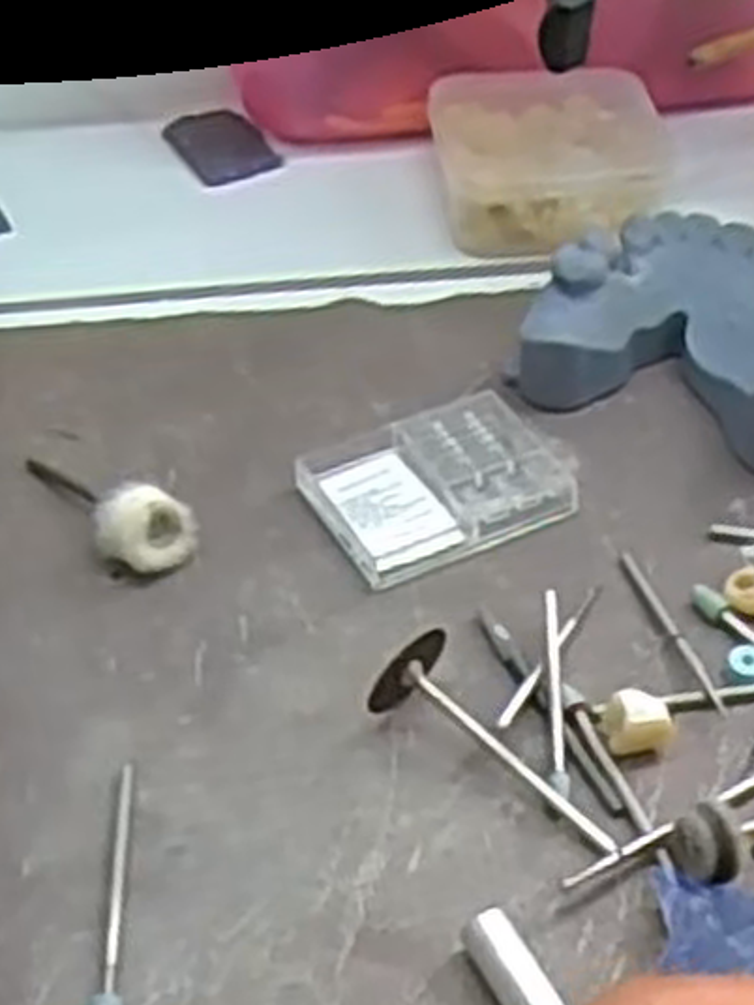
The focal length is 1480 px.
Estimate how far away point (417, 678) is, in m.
0.227
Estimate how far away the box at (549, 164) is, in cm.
36.4
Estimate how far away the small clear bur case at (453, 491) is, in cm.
28.5
